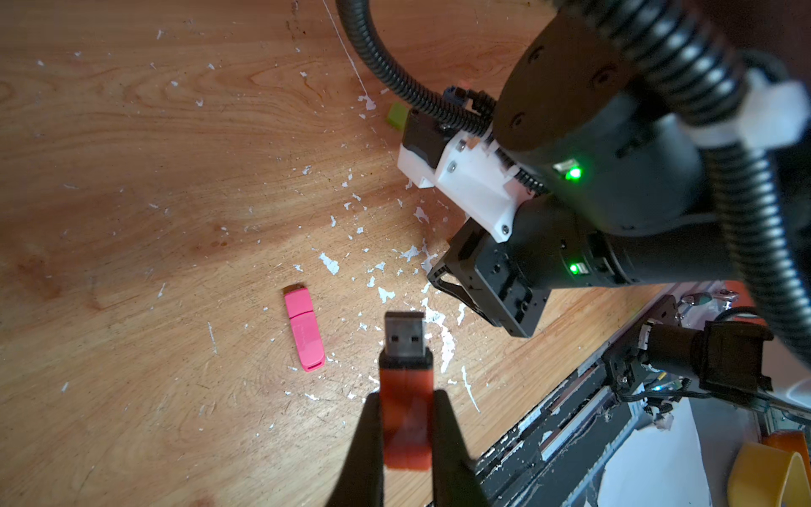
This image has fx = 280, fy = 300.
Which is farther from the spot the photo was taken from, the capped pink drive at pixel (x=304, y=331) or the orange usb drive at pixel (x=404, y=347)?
Of the capped pink drive at pixel (x=304, y=331) and the orange usb drive at pixel (x=404, y=347), the camera is farther from the capped pink drive.
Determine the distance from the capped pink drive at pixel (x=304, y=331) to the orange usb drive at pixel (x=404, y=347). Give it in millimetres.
The capped pink drive at pixel (x=304, y=331) and the orange usb drive at pixel (x=404, y=347) sit about 160mm from each other.
